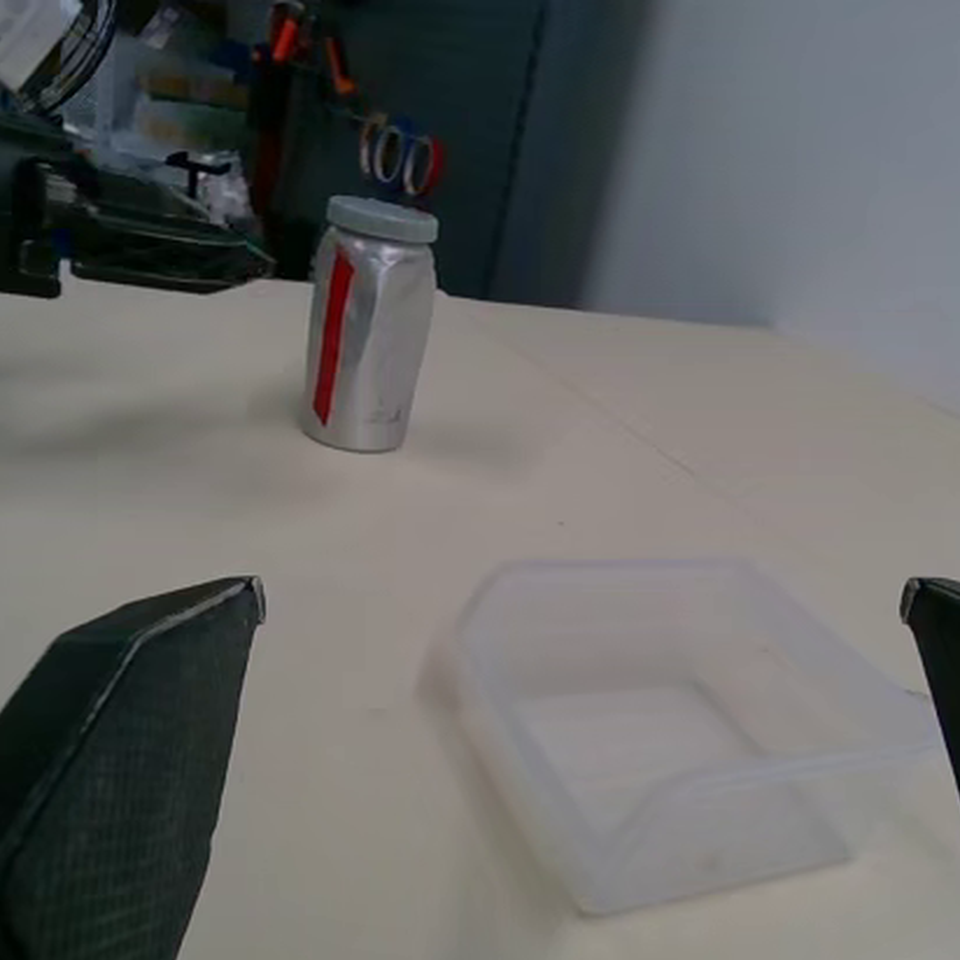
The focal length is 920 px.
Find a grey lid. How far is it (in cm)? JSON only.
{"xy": [362, 215], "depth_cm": 40.6}
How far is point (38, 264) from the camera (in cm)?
32.7
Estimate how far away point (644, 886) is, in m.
0.239
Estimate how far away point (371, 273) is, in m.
0.413
